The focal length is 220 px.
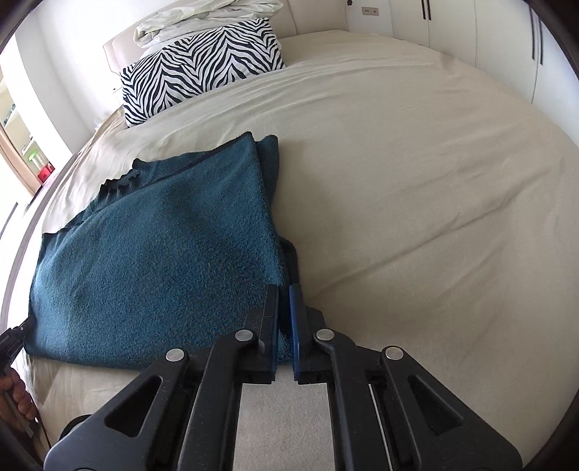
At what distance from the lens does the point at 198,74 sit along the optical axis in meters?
0.516

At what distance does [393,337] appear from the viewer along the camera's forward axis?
101mm

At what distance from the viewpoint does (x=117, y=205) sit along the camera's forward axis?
0.228 meters

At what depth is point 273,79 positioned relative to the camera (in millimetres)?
418

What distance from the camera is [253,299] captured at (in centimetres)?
12.7

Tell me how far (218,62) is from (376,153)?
0.600 metres

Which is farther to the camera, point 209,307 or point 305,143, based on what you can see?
point 305,143

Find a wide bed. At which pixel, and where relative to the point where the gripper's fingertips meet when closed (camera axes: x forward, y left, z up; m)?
[398,163], offset (0.049, -0.104, 0.100)

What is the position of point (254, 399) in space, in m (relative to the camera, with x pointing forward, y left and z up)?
(0.095, 0.015, -0.088)

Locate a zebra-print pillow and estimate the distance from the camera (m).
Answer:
[199,62], 0.500 m

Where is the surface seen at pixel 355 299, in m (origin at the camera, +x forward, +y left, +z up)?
(0.119, -0.041, -0.037)

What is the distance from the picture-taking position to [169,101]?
1.792 ft

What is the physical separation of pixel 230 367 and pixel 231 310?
6.9 centimetres

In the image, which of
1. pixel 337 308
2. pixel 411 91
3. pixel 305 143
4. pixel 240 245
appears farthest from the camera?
pixel 411 91

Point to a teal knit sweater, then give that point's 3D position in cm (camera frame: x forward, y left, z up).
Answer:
(156, 246), at (16.4, 10.5, -1.1)

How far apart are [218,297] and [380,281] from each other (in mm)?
98

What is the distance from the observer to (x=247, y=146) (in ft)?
0.728

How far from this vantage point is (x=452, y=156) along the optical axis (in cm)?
17.2

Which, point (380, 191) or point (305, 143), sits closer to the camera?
point (380, 191)

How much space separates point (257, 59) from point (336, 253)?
2.094 ft
